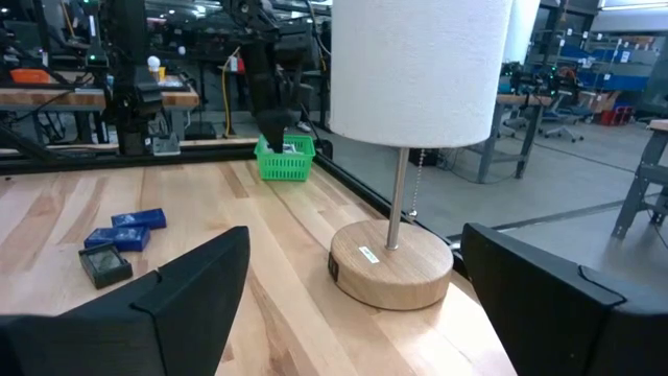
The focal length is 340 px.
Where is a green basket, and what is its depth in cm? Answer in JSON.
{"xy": [284, 166], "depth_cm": 64.2}
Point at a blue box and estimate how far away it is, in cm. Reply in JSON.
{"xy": [130, 238], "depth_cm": 40.0}
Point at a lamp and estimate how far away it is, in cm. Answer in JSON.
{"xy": [419, 48], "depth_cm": 25.0}
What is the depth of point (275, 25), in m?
0.543
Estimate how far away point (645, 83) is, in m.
4.802
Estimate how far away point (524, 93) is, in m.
3.029
